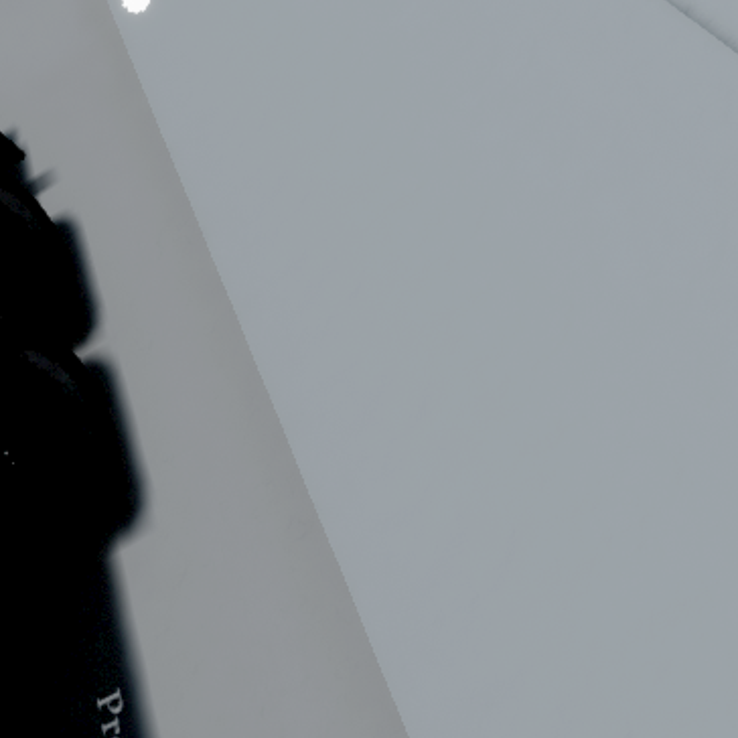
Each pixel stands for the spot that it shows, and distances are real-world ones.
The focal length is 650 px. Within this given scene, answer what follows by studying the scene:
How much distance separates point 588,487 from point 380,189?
162 centimetres

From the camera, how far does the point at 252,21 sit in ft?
12.6

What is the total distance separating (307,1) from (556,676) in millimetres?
3677

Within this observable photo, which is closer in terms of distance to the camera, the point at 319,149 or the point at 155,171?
the point at 319,149

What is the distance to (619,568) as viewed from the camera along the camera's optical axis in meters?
2.39

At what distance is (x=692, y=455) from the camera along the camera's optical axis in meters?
2.46

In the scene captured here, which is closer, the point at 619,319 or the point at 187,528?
the point at 619,319

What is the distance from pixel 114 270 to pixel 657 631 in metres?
3.44

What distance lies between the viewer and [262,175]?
339cm

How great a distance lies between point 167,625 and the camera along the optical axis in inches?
126

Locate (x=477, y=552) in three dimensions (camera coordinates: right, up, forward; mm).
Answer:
(367, -647, 2519)

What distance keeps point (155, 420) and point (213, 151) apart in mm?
1587

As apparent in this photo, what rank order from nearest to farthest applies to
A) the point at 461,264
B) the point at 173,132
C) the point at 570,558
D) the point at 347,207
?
the point at 570,558 < the point at 461,264 < the point at 347,207 < the point at 173,132

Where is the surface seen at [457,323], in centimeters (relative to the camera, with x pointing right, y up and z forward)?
(35, 21, 284)

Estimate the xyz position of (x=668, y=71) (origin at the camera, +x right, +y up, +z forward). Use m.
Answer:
(1.30, 1.33, 2.97)

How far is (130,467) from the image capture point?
3.53 metres

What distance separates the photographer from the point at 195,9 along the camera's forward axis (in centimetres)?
405

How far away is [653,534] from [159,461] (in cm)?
237

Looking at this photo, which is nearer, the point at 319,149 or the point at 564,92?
the point at 564,92

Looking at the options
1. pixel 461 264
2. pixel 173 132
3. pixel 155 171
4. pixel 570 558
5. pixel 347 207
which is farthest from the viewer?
pixel 155 171

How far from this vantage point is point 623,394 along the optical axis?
2.57 meters

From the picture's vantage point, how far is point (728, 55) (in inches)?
115

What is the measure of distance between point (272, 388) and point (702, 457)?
1653 millimetres
